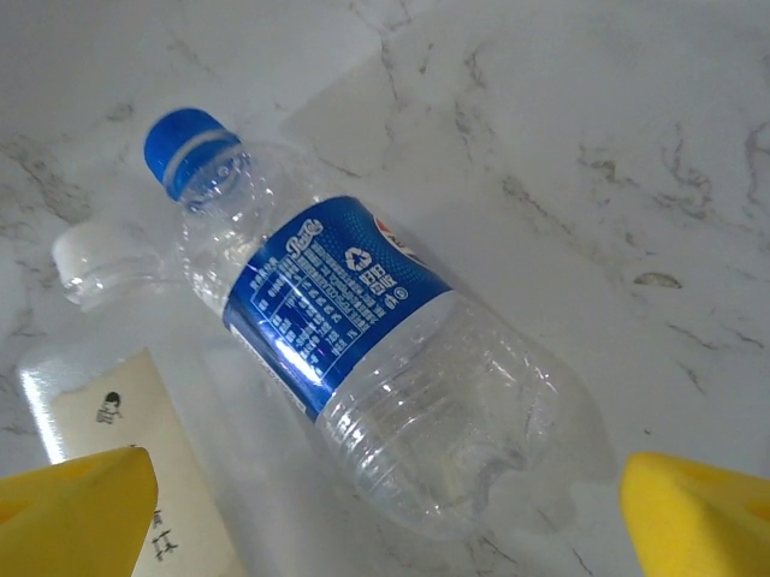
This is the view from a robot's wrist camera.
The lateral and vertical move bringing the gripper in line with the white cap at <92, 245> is 0.09 m left and 0.02 m up.
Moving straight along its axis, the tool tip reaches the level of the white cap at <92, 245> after 0.07 m.
